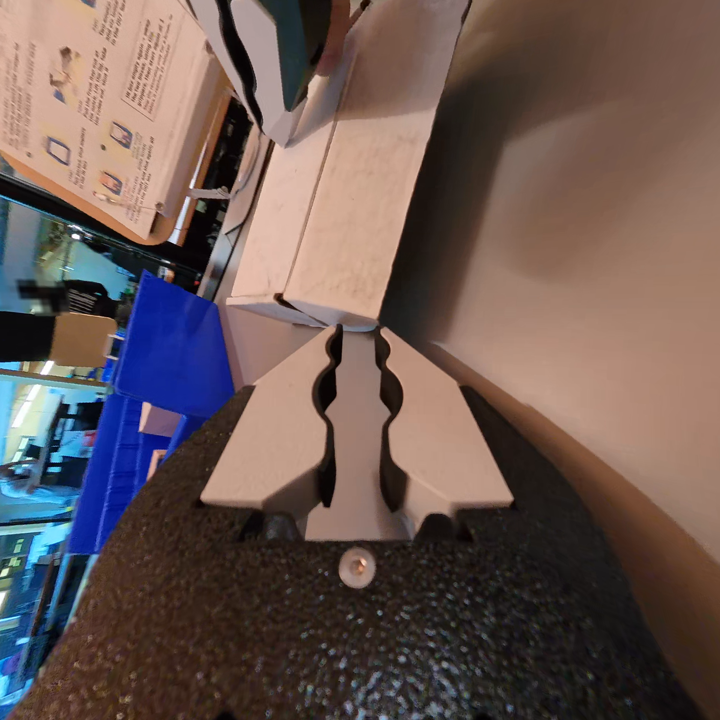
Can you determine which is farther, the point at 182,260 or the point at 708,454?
the point at 182,260

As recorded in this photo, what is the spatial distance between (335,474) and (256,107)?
21.3 cm

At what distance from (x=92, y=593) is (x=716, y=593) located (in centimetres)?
12.2

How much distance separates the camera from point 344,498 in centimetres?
16.1

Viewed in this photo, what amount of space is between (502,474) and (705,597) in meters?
0.049

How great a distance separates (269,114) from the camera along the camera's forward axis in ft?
0.535

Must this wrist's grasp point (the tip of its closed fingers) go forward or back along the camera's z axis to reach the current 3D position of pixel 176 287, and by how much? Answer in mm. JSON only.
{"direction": "forward", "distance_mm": 296}

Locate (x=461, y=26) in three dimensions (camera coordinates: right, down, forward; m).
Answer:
(0.041, -0.133, 0.121)

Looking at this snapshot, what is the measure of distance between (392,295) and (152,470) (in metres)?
0.383

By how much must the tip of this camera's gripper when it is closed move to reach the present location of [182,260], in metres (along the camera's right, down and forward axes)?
(-0.476, -0.253, 0.658)

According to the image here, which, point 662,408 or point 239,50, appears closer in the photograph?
point 662,408

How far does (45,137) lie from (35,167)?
43 millimetres

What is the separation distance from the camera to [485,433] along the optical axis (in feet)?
0.262

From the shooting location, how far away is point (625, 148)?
97 millimetres

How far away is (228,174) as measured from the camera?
1549 mm

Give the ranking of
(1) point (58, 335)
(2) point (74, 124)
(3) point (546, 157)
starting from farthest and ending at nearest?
(1) point (58, 335) → (2) point (74, 124) → (3) point (546, 157)

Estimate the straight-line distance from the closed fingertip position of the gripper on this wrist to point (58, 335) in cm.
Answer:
208.9

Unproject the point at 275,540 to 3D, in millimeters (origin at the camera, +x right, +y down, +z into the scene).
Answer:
(-16, 34, 57)

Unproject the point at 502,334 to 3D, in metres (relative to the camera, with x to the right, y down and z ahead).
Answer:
(0.054, -0.010, 0.114)

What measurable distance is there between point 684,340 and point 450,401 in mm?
60

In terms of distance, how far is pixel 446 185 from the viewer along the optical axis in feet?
0.509

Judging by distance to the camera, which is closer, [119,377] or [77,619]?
[77,619]

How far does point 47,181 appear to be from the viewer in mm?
415

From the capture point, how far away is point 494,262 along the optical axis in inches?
4.87

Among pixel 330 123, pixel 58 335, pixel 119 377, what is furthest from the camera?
pixel 58 335

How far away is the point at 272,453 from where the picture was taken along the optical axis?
0.243 feet

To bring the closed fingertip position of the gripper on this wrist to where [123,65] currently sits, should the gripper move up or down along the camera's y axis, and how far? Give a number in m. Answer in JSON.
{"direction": "up", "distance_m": 0.330}
